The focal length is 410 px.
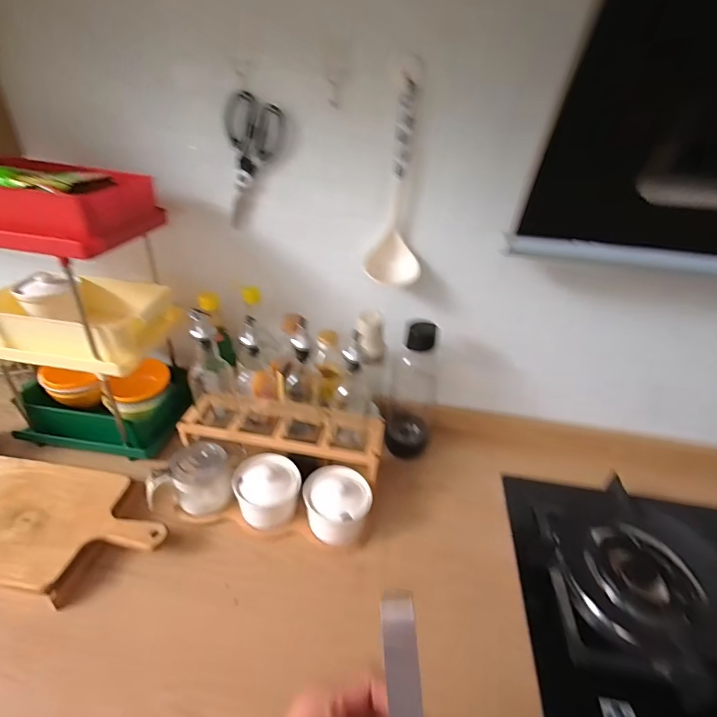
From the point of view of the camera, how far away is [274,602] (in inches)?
20.97

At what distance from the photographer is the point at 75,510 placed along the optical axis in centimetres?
59.7

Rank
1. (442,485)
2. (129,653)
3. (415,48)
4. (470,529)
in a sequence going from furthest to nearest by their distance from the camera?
1. (442,485)
2. (470,529)
3. (415,48)
4. (129,653)

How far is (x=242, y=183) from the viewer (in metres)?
0.650

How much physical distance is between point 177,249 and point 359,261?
32.8 cm

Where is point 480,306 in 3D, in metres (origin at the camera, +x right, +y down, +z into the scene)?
(0.216, -0.092, 0.729)

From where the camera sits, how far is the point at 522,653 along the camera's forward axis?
503 mm

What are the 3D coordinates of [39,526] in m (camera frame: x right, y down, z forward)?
(-0.453, 0.239, 0.581)

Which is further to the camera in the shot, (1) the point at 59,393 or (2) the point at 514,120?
(1) the point at 59,393

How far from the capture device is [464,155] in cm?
59.2

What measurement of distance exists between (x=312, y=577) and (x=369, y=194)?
22.22 inches

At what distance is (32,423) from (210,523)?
0.401 metres

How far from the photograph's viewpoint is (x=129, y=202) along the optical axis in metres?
0.575

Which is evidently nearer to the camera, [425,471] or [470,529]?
[470,529]

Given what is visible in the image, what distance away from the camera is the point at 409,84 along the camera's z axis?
21.31 inches

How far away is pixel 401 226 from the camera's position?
0.660m

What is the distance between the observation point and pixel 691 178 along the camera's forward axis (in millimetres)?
914

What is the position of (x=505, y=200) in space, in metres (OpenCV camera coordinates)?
(0.221, -0.238, 0.616)

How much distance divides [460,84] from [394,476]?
2.001 ft

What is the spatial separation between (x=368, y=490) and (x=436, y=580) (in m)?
0.157

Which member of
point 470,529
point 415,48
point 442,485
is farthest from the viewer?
point 442,485

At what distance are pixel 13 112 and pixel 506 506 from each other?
1.046 meters

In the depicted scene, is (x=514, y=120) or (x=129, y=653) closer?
(x=129, y=653)
